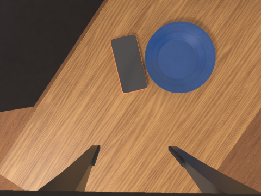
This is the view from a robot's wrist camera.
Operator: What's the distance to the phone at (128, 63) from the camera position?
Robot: I'd say 16.6 inches.
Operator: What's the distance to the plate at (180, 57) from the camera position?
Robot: I'd say 17.3 inches.
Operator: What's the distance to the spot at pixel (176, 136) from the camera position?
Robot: I'd say 17.7 inches.
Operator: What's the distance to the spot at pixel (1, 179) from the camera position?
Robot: I'd say 38.4 inches.
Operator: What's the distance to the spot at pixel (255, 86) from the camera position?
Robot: I'd say 18.3 inches.
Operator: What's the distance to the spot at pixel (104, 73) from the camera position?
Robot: I'd say 16.7 inches.
